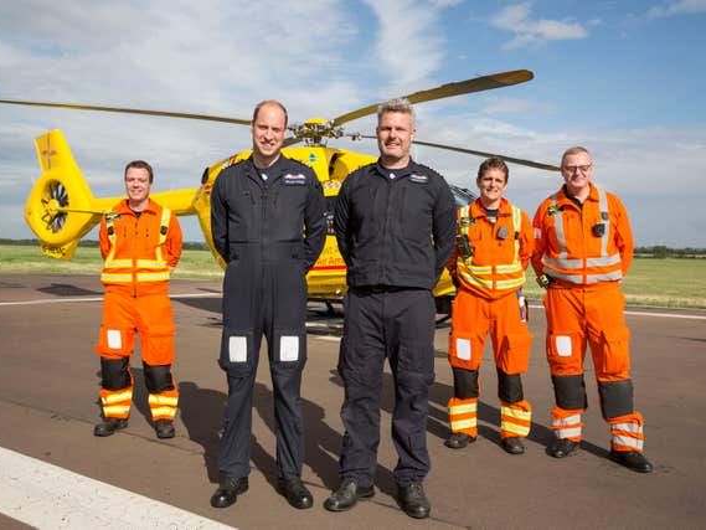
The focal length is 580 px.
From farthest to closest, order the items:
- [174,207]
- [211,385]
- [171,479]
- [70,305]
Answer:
[70,305] > [174,207] > [211,385] > [171,479]

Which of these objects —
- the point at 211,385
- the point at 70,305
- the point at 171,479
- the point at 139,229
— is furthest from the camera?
the point at 70,305

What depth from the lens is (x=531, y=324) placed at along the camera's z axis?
11214 mm

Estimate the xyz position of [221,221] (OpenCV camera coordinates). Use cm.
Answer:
(-76, -25, 335)

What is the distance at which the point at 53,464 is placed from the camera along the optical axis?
11.9 ft

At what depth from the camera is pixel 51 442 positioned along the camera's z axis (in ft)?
13.4

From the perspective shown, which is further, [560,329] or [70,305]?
[70,305]

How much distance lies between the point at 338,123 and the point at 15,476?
6.48 metres

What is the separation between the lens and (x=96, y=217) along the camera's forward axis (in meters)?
13.2

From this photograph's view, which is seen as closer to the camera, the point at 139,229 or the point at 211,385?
the point at 139,229

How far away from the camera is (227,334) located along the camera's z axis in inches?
127

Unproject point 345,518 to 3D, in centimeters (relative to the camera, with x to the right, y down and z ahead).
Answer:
(-4, 127, 290)

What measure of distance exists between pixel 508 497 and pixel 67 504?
2.35 metres

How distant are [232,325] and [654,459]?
2887mm

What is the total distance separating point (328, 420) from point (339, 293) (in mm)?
4147

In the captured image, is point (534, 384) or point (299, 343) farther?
point (534, 384)

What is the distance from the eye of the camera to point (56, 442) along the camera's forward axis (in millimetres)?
4073

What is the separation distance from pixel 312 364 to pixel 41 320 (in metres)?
6.55

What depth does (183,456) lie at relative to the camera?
3.82 metres

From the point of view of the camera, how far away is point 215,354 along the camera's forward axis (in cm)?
768

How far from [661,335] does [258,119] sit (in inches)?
351

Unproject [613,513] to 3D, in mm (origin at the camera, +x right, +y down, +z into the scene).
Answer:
(1354, 1289, 2957)

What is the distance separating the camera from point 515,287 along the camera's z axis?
428 cm
